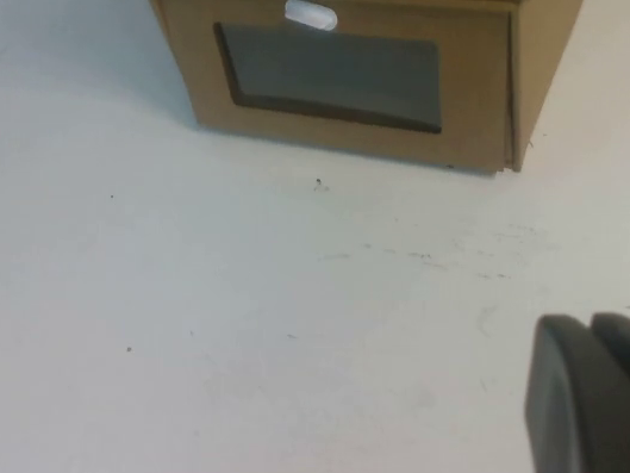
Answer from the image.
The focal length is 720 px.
From the viewpoint of this photo, the point at (313, 148) is 62 cm away.
The depth of the point at (376, 396) is 45 cm.
Seen from the camera, the point at (369, 43) lies at a depth of 52 cm.
Measured from the camera, the point at (216, 213) is 59 cm away.
